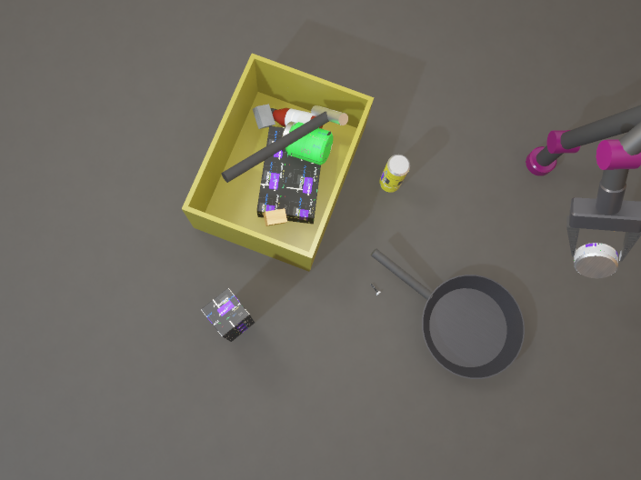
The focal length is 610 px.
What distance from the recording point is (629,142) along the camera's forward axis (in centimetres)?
103.3

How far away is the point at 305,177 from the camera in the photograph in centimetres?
144.8

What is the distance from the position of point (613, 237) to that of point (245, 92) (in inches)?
38.31

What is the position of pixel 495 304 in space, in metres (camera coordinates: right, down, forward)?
(0.421, 0.154, 1.461)

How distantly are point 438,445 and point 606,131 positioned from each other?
0.77 metres

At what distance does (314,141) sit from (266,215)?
201mm

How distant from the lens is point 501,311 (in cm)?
145.8

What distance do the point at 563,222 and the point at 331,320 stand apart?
631 millimetres

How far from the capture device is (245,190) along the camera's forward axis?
149.4 cm

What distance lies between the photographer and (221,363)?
1404 mm

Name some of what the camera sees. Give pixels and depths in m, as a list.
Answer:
- can (395,173): 1.385 m
- box (288,184): 1.442 m
- block (264,116): 1.462 m

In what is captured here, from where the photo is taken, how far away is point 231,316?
1237 millimetres

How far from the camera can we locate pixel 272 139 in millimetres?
1465

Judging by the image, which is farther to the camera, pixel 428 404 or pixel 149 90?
pixel 149 90

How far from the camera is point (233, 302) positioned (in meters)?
1.24

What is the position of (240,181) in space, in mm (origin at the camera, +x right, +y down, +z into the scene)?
(-198, -145, 1499)

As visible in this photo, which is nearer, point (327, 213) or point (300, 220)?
point (327, 213)

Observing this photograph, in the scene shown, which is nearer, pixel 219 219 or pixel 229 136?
pixel 219 219
